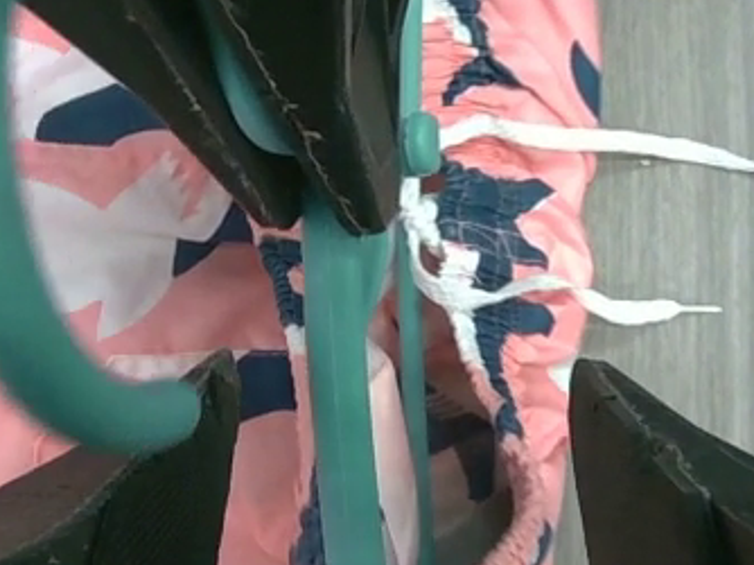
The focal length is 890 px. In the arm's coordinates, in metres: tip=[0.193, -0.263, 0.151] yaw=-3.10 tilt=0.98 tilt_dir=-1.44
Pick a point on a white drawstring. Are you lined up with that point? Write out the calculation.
White drawstring: at (454, 288)
Spot straight below the gripper: (456, 369)
Error right in the picture ≈ 0.000 m
Error up in the picture ≈ 0.021 m
Picture right, in the arm's axes = (cos(yaw), sin(yaw)) = (cos(-3.10), sin(-3.10)) = (-0.999, -0.042)
Picture up, in the arm's axes = (-sin(yaw), cos(yaw)) = (0.042, -0.999)
Move = error right · picture right + error up · picture up = 0.000 · (-0.999, -0.042) + 0.021 · (0.042, -0.999) = (0.001, -0.021) m
Goal = tip + move = (0.193, -0.263) + (0.001, -0.021) = (0.194, -0.284) m
Distance to move = √(0.001² + (-0.021)²) = 0.021 m
Lined up (within 0.02 m)? 0.021 ≥ 0.02, so no
